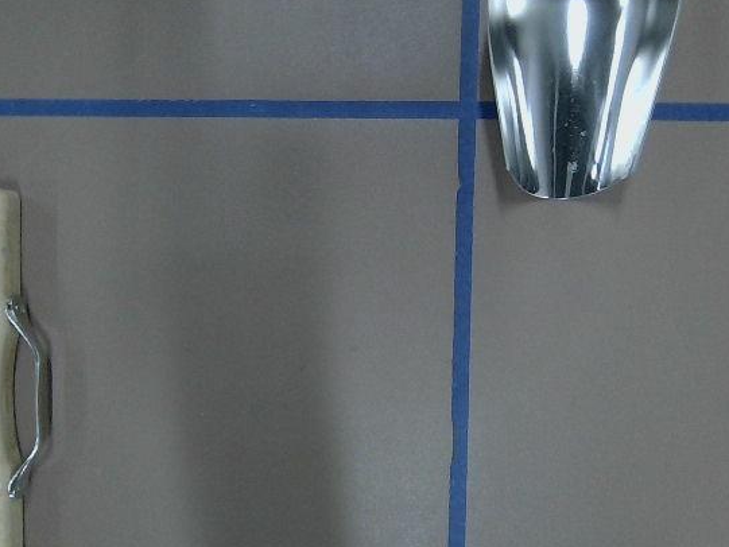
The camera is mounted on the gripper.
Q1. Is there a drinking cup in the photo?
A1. No, there is no drinking cup in view.

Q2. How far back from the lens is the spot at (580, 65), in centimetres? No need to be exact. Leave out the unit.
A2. 32

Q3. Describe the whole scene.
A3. A plain grey-brown surface is crossed by two blue lines, one running across and one running down. A shiny, curved metal piece with a rounded end comes in from the top right. At the left edge is a pale strip with a bent metal handle attached to it.

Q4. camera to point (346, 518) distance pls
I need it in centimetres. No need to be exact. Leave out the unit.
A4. 37

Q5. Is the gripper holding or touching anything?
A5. No gripper can be clearly made out in the photo, so nothing can be seen being held.

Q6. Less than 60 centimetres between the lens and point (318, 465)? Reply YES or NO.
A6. YES

